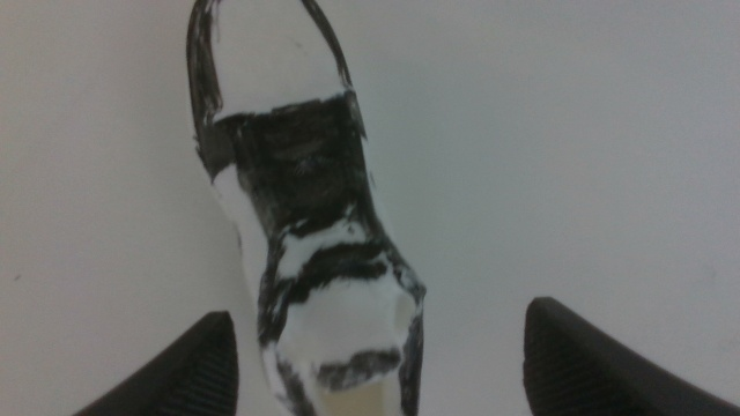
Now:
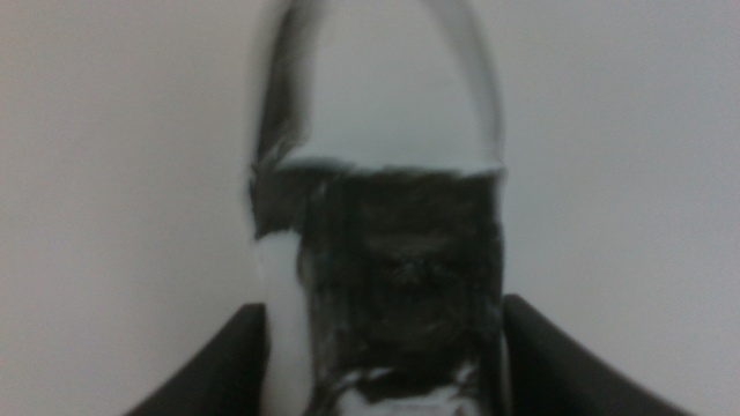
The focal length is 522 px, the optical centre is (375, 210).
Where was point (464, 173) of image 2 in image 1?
[322, 100]
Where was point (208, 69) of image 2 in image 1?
[161, 43]
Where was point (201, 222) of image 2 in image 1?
[165, 150]
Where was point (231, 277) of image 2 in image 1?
[189, 188]
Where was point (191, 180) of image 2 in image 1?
[155, 121]
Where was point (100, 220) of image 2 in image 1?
[93, 151]
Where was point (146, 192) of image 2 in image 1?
[124, 130]
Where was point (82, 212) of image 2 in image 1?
[81, 146]
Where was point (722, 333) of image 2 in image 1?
[548, 215]
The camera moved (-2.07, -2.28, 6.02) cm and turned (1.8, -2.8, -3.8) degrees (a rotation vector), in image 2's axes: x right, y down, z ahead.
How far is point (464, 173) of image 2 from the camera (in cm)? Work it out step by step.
In image 1: (322, 100)
Lens distortion: small
Corrected for the turn = (322, 100) rotated by (-1.8, 2.8, 3.8) degrees = (355, 115)
Disparity in x = 355 - 464 = -109 px
Pixels from centre = 355 - 375 = -20 px
Depth = (focal length * move right - pixels from centre * move ahead) / disparity = (522 * (-2.07) - (-20) * 6.02) / (-109) = (-1080.54 - (-120.4)) / (-109) = -960.14 / (-109) = 8.8 cm
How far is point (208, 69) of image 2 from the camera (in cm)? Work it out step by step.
In image 1: (161, 43)
Lens distortion: small
Corrected for the turn = (161, 43) rotated by (-1.8, 2.8, 3.8) degrees = (203, 51)
Disparity in y = 51 - 69 = -18 px
Pixels from centre = 51 - 210 = -159 px
Depth = (focal length * move down - pixels from centre * move ahead) / disparity = (522 * (-2.28) - (-159) * 6.02) / (-18) = (-1190.16 - (-957.18)) / (-18) = -232.98 / (-18) = 12.9 cm
